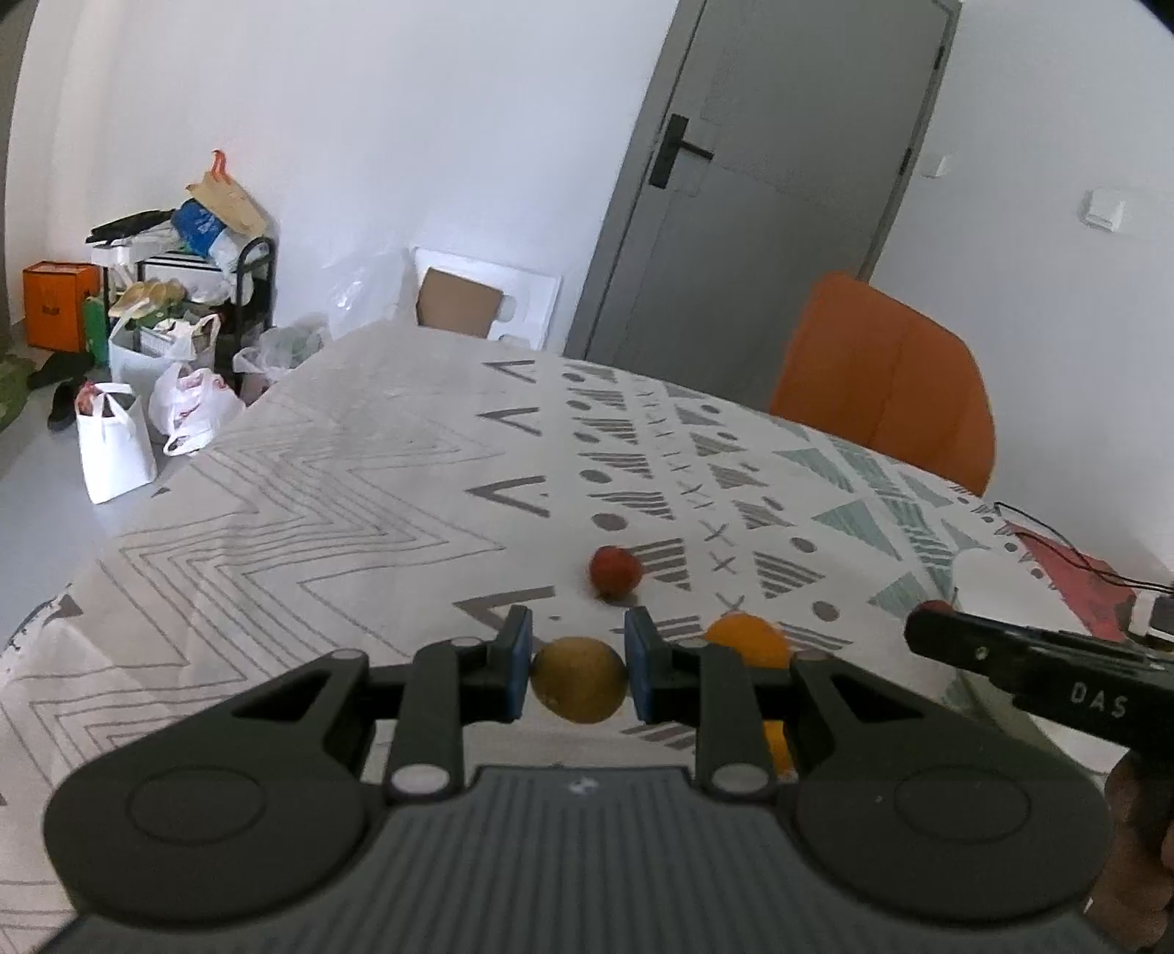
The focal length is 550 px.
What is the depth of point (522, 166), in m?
1.339
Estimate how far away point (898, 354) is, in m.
0.745
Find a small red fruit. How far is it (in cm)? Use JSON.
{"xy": [614, 571], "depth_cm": 23.6}
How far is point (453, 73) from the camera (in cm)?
116.4
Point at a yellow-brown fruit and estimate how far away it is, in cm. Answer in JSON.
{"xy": [579, 680], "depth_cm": 12.5}
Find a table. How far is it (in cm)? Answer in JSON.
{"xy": [308, 500], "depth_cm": 23.1}
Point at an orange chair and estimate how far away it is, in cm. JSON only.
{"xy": [885, 382], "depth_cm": 75.3}
